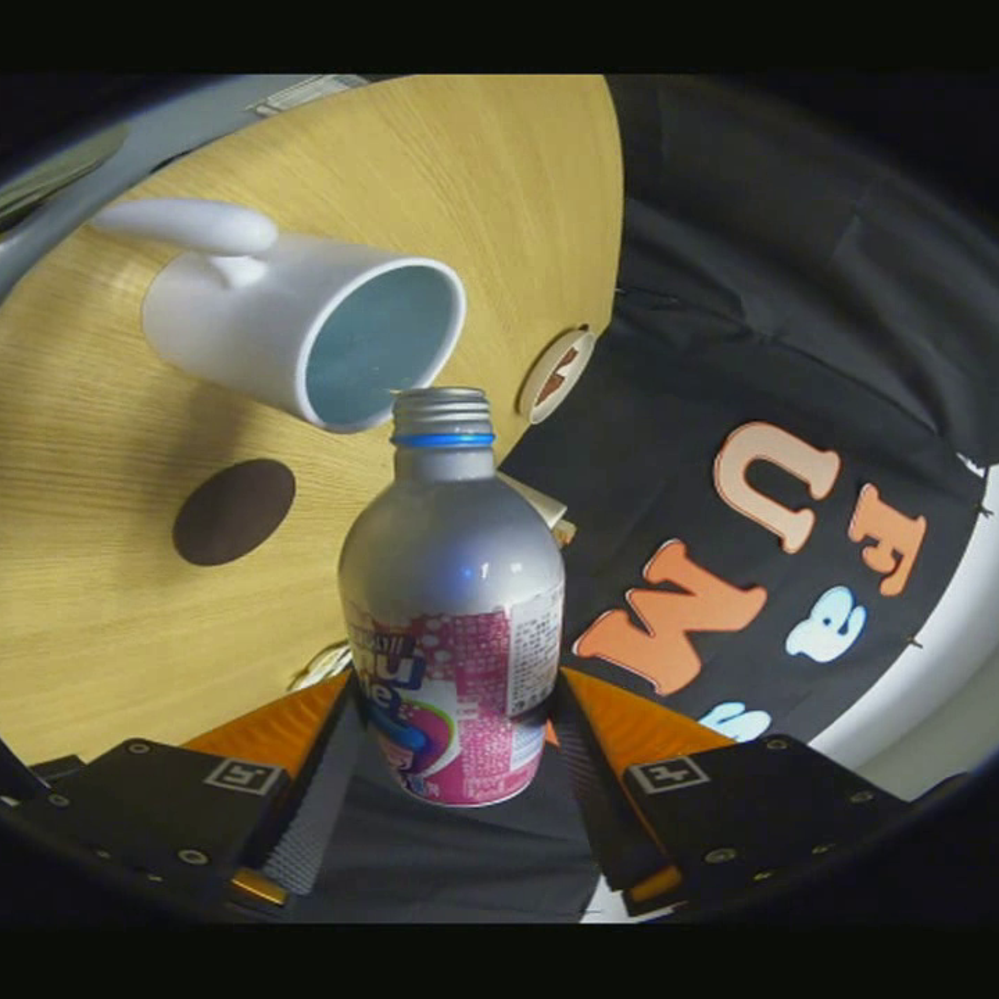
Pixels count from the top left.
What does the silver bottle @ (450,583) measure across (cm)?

Roughly 6.2 cm

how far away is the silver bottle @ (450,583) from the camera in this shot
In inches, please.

Roughly 4.2 in

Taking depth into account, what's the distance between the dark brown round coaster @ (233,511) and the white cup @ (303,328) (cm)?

Roughly 18.6 cm

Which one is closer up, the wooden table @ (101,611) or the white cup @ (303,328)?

The white cup

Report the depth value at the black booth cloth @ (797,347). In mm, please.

Roughly 707 mm

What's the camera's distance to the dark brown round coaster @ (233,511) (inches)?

Roughly 10.3 in

